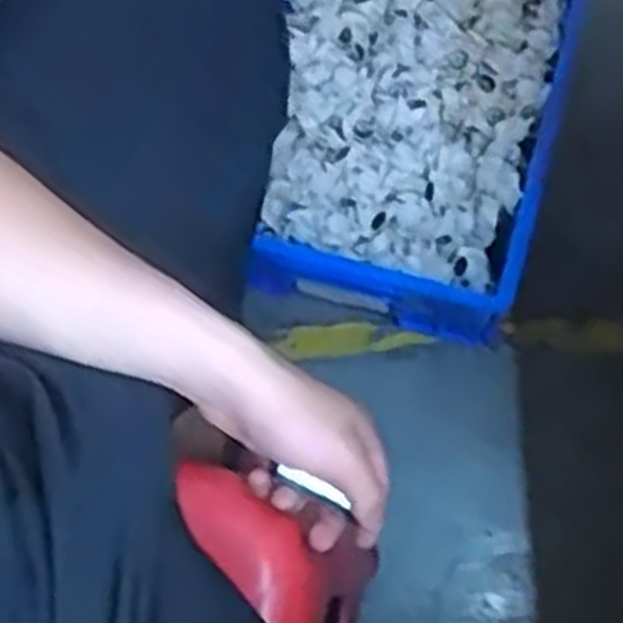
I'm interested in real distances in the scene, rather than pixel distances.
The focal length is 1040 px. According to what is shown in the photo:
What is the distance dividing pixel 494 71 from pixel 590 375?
1.106 ft

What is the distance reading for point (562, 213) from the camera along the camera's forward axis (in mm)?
1155

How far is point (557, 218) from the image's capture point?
1.159 m

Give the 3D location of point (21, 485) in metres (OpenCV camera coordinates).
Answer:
(-0.129, 0.077, 0.471)

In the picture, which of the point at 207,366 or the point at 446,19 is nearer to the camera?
the point at 207,366

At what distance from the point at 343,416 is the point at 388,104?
567 mm

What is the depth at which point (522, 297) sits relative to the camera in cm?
118.6

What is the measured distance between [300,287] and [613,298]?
345mm

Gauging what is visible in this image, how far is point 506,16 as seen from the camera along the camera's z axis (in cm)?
111.2

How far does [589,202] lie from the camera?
113.1cm

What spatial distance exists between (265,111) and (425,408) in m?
0.477

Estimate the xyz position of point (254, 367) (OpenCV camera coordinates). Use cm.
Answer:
(-3.0, 3.0, 56.3)

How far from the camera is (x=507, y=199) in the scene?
1.055 metres

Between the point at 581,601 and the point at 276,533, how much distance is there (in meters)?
0.499

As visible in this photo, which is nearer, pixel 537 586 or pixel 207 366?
pixel 207 366

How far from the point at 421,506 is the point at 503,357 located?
189mm

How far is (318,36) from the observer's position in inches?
43.67

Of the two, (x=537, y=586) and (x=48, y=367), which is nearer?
(x=48, y=367)

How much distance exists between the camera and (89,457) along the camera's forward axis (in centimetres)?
52.0

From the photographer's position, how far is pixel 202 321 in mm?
553

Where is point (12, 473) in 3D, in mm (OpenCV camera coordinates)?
(-132, 72, 470)
